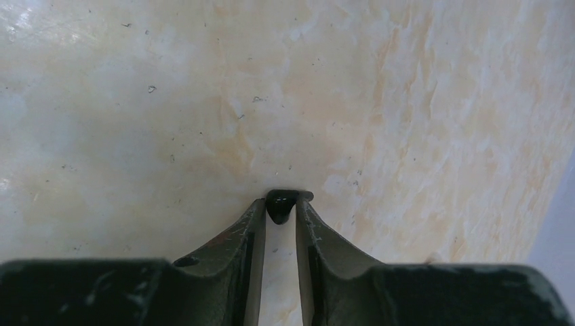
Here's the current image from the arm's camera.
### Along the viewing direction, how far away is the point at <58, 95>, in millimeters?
Depth: 97 millimeters.

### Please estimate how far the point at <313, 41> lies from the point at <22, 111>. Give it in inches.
Somewhere around 5 inches.

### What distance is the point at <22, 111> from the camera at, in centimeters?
Somewhere near 9 centimeters.

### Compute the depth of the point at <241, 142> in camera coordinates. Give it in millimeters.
138 millimeters from the camera.

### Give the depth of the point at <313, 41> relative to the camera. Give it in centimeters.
15 centimeters, roughly.

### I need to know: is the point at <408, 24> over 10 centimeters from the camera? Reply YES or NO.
YES

